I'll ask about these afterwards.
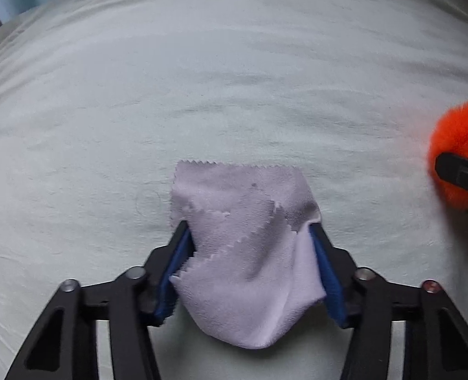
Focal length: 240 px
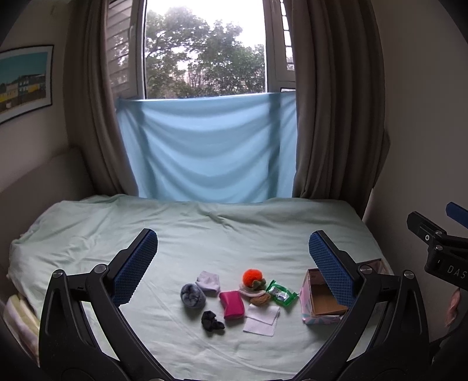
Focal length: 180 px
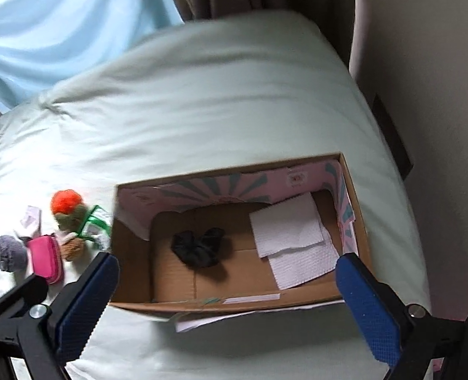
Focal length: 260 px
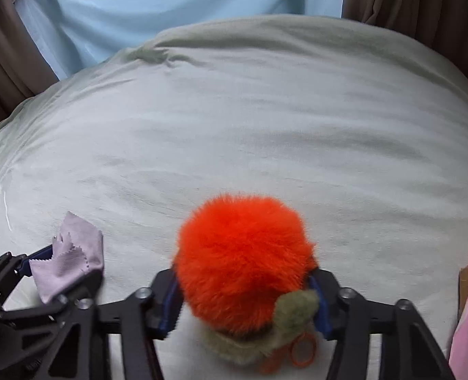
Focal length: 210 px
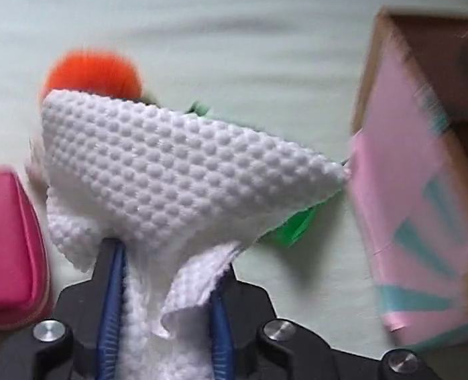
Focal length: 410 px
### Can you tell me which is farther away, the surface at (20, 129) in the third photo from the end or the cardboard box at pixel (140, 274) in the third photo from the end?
The surface at (20, 129) in the third photo from the end.

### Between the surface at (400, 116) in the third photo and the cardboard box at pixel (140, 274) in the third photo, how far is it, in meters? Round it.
0.67 m.

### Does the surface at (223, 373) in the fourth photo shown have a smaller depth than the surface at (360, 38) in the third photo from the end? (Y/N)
Y.

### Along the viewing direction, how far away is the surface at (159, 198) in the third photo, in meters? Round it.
0.37 m.

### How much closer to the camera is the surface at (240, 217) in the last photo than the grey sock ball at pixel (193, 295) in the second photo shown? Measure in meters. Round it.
0.37 m.

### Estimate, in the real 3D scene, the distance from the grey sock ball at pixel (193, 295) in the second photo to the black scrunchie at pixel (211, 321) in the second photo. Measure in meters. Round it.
0.10 m.

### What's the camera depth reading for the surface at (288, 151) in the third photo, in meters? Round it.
0.42 m.

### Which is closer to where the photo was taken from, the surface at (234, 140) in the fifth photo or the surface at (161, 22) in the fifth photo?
The surface at (234, 140) in the fifth photo.

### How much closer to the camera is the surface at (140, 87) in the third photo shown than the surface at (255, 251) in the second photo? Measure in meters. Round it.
0.16 m.

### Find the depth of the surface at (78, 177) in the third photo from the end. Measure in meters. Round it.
0.50 m.

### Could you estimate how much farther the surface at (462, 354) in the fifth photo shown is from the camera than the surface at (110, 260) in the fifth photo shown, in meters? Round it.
0.10 m.

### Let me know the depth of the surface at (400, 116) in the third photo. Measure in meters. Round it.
0.54 m.

